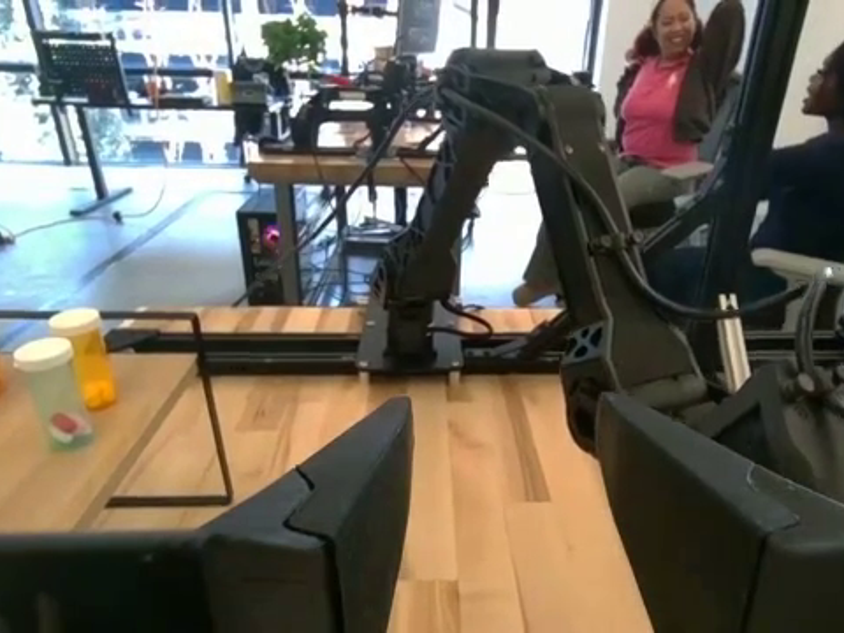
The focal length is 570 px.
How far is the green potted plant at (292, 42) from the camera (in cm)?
193.8
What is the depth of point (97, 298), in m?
2.630
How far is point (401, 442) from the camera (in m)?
0.088
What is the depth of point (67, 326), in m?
0.340
